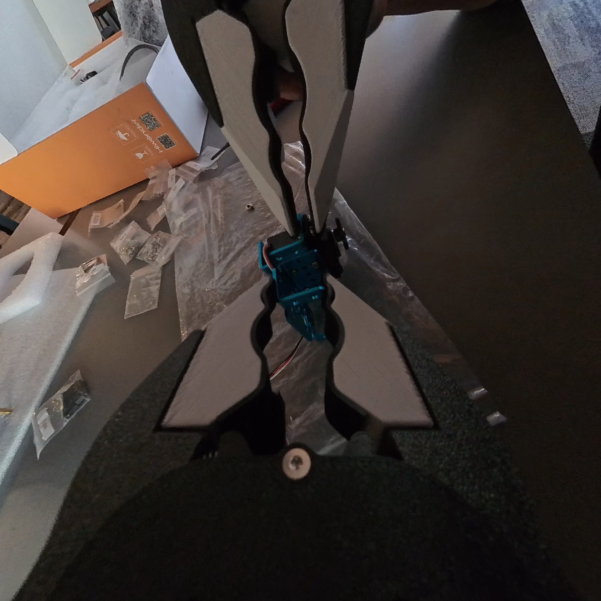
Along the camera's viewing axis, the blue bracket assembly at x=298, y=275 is 15.3 cm out.
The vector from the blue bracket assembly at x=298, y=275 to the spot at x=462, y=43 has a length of 31.1 cm.
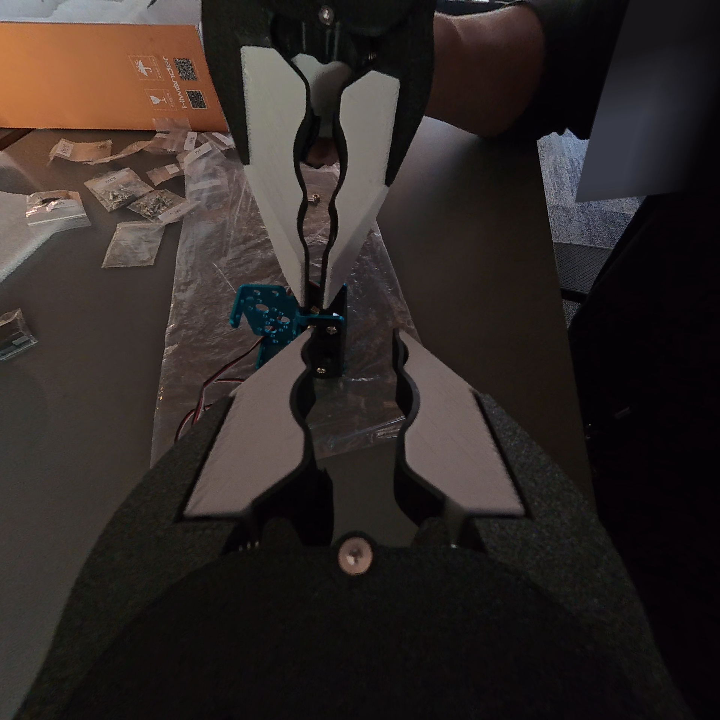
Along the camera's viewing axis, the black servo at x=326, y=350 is 16.9 cm out.
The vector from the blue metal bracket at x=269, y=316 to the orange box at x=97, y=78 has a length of 36.2 cm.
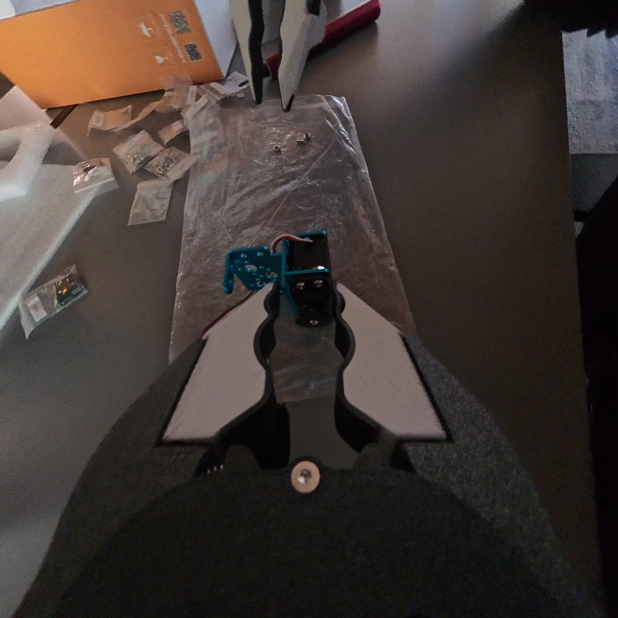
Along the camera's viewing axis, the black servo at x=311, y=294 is 14.0 cm out.
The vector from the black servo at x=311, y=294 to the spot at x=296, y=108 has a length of 25.3 cm.
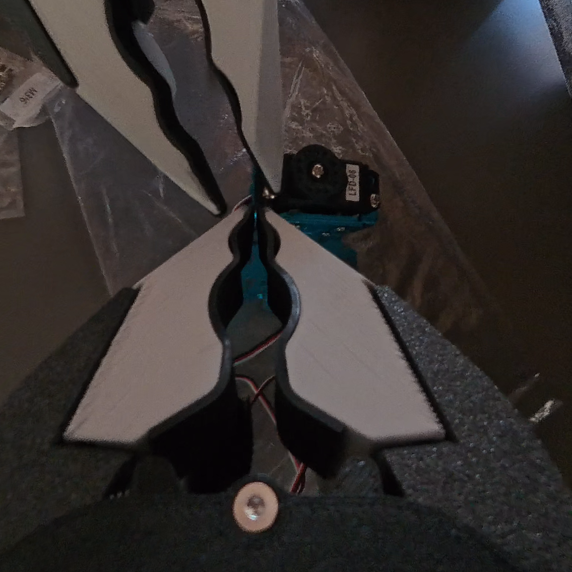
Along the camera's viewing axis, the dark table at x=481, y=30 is 29.1 cm out.
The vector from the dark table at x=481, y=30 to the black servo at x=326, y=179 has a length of 24.5 cm.
